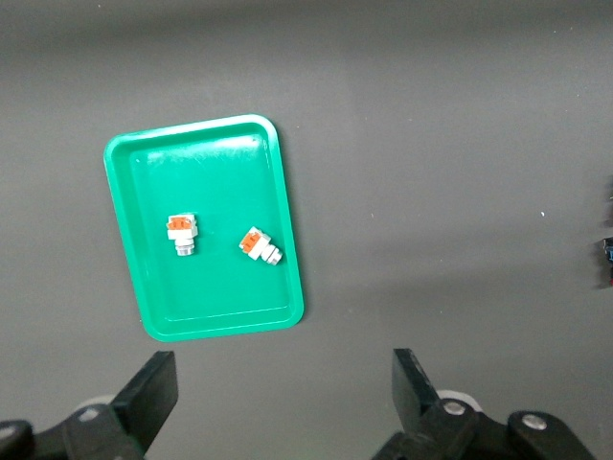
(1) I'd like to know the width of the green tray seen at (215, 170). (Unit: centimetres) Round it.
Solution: approx. 26 centimetres
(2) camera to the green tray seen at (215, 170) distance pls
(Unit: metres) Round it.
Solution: approx. 0.57 metres
